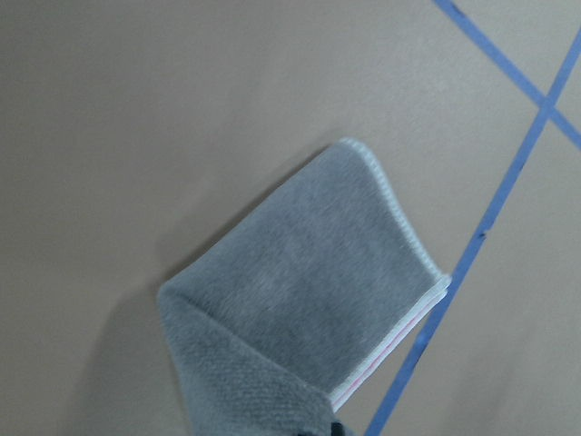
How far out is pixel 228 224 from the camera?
0.759ft

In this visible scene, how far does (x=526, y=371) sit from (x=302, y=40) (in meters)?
0.275

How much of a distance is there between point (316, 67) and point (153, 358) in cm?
18.5

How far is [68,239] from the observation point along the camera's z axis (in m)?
0.206

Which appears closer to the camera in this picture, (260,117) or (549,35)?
(260,117)

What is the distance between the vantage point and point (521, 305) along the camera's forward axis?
0.300 metres

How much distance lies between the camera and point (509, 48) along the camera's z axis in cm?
29.3

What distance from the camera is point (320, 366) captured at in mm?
242

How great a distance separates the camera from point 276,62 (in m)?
0.239

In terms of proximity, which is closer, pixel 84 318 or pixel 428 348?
pixel 84 318

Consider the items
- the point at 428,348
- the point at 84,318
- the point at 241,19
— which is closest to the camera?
the point at 84,318

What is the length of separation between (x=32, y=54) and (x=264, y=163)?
0.124 m

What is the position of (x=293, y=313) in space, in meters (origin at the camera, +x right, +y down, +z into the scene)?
(0.002, 0.052, 0.235)

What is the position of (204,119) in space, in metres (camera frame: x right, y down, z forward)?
(-0.046, -0.054, 0.227)

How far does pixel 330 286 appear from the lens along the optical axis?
24.3 cm

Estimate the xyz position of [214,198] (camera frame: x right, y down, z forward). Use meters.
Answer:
(-0.041, -0.012, 0.229)

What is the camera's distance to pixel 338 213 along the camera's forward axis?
0.244 m

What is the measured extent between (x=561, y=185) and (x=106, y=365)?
32.4 cm

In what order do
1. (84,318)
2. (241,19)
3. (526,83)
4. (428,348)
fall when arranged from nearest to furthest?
(84,318) < (241,19) < (428,348) < (526,83)

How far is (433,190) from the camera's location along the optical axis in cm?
27.4

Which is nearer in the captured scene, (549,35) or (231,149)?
(231,149)

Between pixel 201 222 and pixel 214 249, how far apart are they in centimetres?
1.6

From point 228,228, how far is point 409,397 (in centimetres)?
16.0
